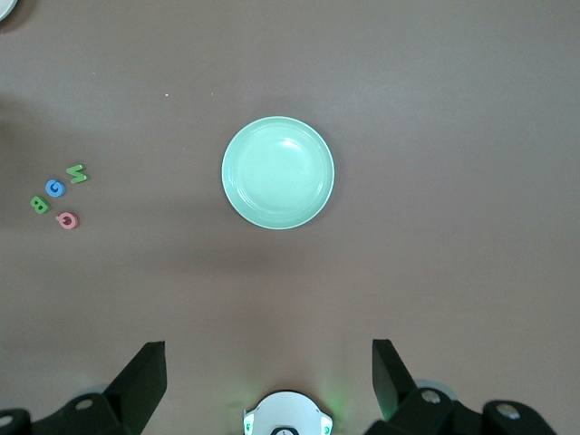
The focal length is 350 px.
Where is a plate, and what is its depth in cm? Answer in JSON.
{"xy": [278, 165], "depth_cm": 63.5}
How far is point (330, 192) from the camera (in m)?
0.618
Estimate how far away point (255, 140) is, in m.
0.625
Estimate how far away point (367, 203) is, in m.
0.646
